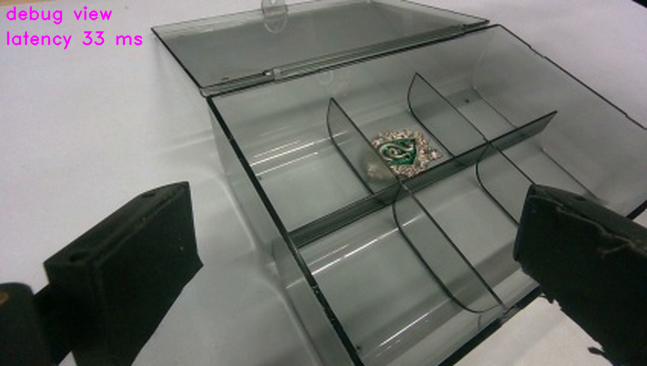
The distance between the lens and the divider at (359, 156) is 6.6 inches.
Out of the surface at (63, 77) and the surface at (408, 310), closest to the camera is the surface at (408, 310).
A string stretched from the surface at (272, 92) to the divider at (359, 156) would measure 2.1 inches.
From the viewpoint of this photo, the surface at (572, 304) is 2.7 inches away.
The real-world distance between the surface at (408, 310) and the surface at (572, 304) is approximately 3.0 inches.
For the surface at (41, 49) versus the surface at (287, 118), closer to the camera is the surface at (287, 118).
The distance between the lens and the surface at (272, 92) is 5.8 inches.
